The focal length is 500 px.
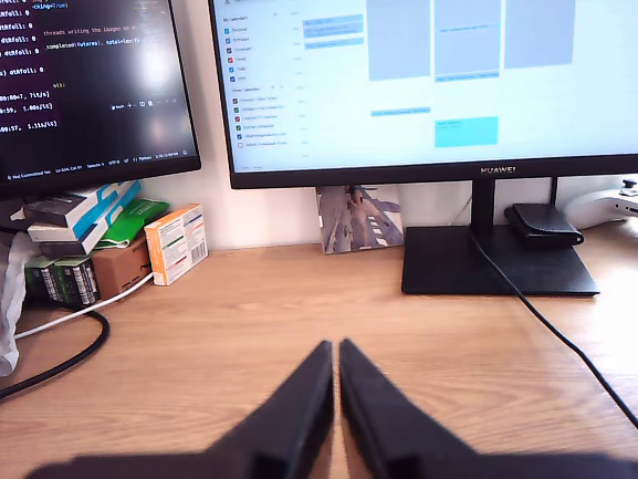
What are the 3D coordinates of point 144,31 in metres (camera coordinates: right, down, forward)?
(-0.188, -0.224, 0.540)

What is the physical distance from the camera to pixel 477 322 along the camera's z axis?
0.44 metres

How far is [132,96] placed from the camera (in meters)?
0.55

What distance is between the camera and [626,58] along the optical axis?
0.44 meters

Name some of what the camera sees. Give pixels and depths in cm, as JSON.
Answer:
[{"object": "black stand", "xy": [443, 264], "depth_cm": 54.3}]

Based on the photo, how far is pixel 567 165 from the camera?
1.573 ft

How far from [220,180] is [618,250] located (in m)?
0.47

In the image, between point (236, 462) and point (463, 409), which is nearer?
point (236, 462)

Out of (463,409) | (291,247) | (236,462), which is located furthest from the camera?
(291,247)

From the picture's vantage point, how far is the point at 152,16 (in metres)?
0.54

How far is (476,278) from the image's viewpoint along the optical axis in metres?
0.51

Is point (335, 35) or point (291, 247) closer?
point (335, 35)

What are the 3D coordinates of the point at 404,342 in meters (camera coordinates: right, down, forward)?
(0.072, 0.087, 0.426)

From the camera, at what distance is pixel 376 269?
56.9 cm

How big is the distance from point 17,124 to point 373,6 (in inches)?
14.54

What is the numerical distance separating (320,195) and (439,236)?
0.16m

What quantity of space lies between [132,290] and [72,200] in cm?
11.8

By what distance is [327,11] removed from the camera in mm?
466
